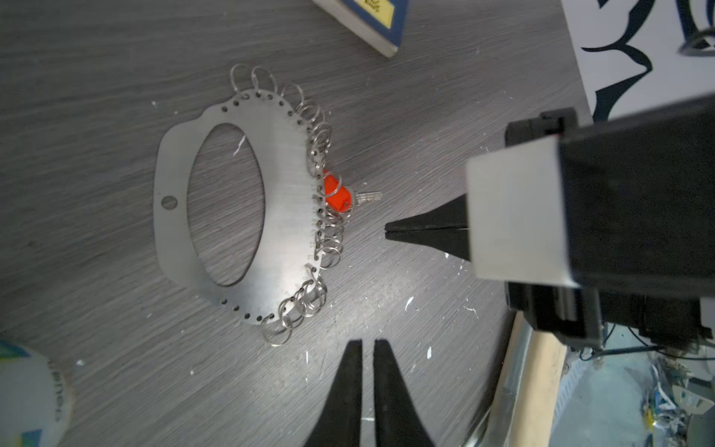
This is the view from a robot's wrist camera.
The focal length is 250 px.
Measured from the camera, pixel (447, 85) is 31.9 cm away.
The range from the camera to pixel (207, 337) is 17.7 cm.
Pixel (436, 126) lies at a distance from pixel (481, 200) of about 26.4 cm.
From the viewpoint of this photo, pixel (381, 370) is 7.6 cm away.
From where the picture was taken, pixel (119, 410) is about 15.3 cm away.
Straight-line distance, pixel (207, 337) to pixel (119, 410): 5.4 cm.
